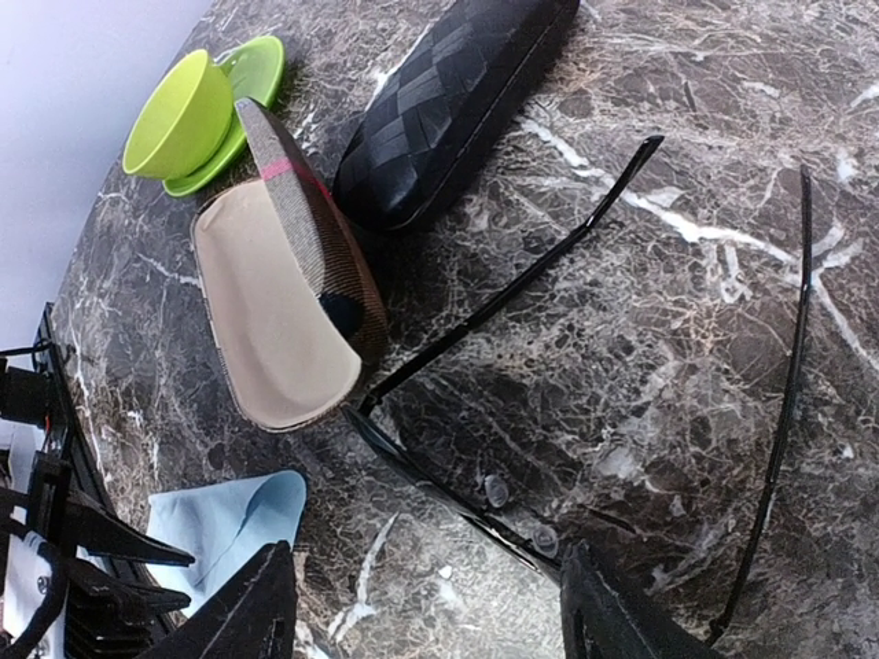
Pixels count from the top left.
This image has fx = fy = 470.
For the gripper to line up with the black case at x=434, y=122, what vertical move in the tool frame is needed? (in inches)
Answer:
3.4 in up
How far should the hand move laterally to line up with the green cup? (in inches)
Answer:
6.6 in to the left
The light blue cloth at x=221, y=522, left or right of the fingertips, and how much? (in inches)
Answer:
4.5 in to the left
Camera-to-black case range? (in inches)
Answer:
approximately 6.7 in
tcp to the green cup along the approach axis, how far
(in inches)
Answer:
approximately 9.6 in
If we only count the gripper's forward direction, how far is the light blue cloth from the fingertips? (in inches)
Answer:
approximately 3.9 in
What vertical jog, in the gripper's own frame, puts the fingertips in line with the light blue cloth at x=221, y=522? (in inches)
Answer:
4.2 in down
